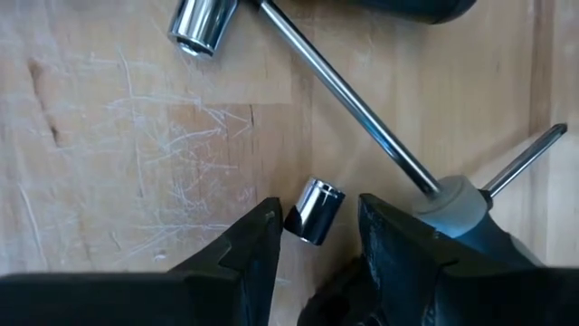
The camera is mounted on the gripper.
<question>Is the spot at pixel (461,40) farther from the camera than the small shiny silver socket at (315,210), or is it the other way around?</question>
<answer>The spot at pixel (461,40).</answer>
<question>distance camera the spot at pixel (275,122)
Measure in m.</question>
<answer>~0.106 m.</answer>
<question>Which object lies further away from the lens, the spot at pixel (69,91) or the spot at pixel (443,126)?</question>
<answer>The spot at pixel (443,126).</answer>
